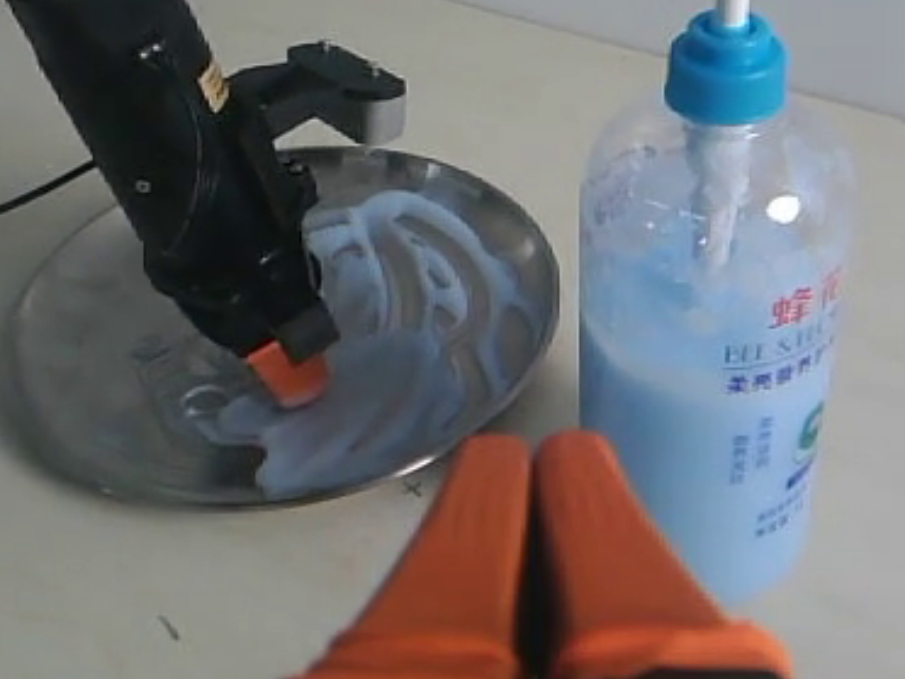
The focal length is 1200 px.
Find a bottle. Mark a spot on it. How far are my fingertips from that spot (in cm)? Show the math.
Where the fingertips would meet: at (532, 531), depth ≈ 12.0 cm
Bottle: at (718, 191), depth ≈ 36.4 cm
Forward = object depth - fingertip depth = 36.4 - 12.0 = 24.4 cm
Right of the fingertips ≈ 6.0 cm
Down from the fingertips ≈ -3.5 cm
Straight-line distance = sqrt(forward^2 + right^2 + down^2) = sqrt(24.4^2 + 6.0^2 + (-3.5)^2) = 25.4 cm
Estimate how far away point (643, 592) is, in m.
0.09
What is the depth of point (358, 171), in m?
0.69
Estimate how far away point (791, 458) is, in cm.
41.3
